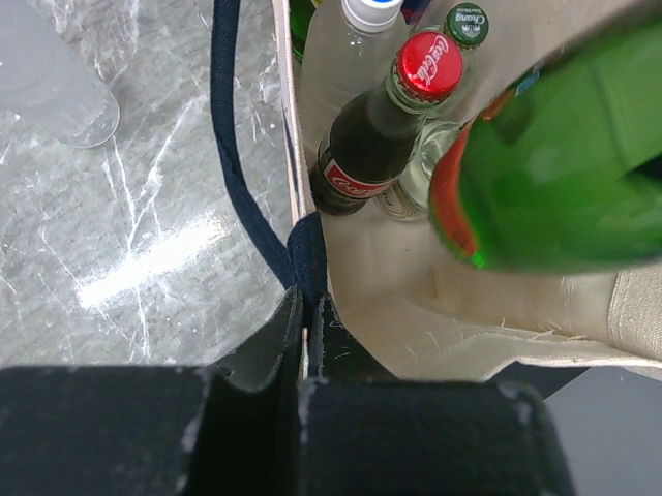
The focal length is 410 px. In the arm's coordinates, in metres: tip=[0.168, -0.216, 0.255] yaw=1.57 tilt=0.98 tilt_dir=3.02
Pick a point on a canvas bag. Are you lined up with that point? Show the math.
Canvas bag: pixel (408, 291)
Spot straight below the gripper: (281, 289)
Offset right in the image ≈ 0.122 m
Offset up in the image ≈ 0.000 m
Image right, in the arm's axes = (cos(yaw), sin(yaw)) = (cos(1.57), sin(1.57)) = (0.001, 1.000)
Image up, in the arm's axes = (-sin(yaw), cos(yaw)) = (-1.000, 0.001)
Move = offset right · image right + offset up · image up = 0.122 · (0.001, 1.000) + 0.000 · (-1.000, 0.001) = (0.000, 0.122) m
New position = tip + move = (0.168, -0.216) + (0.000, 0.122) = (0.168, -0.094) m
Length of the move = √(0.000² + 0.122²) = 0.122 m
Lined up (within 0.02 m)? 0.122 ≥ 0.02, so no
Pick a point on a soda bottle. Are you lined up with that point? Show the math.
Soda bottle: pixel (366, 147)
Spot straight below the gripper: (281, 289)
Offset right in the image ≈ 0.036 m
Offset up in the image ≈ 0.081 m
Image right, in the arm's axes = (cos(yaw), sin(yaw)) = (cos(1.57), sin(1.57)) = (0.001, 1.000)
Image up, in the arm's axes = (-sin(yaw), cos(yaw)) = (-1.000, 0.001)
Move = offset right · image right + offset up · image up = 0.036 · (0.001, 1.000) + 0.081 · (-1.000, 0.001) = (-0.081, 0.036) m
New position = tip + move = (0.168, -0.216) + (-0.081, 0.036) = (0.087, -0.180) m
Length of the move = √((-0.081)² + 0.036²) = 0.089 m
Lined up (within 0.02 m)? 0.089 ≥ 0.02, so no
